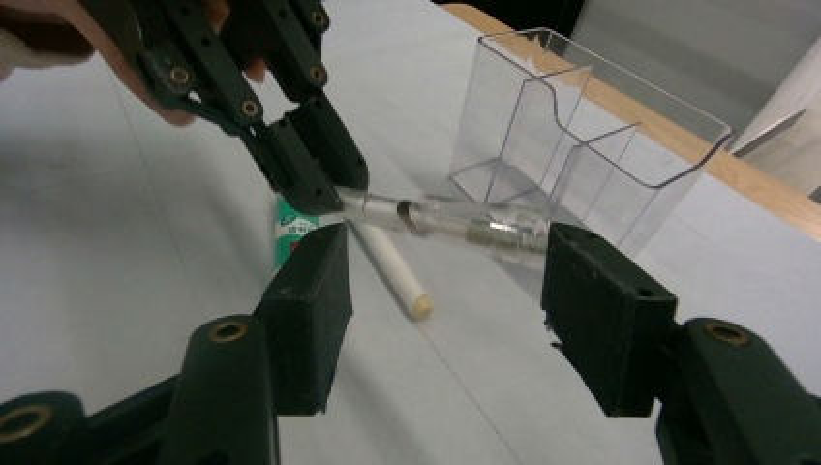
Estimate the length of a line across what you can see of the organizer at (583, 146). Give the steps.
True span: about 12.9 cm
Edge pixels: (468, 91), (677, 203)
Span in pixels = sqrt((677 - 468)^2 + (203 - 91)^2) = 237 px
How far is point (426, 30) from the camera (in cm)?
49.8
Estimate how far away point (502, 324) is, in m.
0.228
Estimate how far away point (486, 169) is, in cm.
26.8
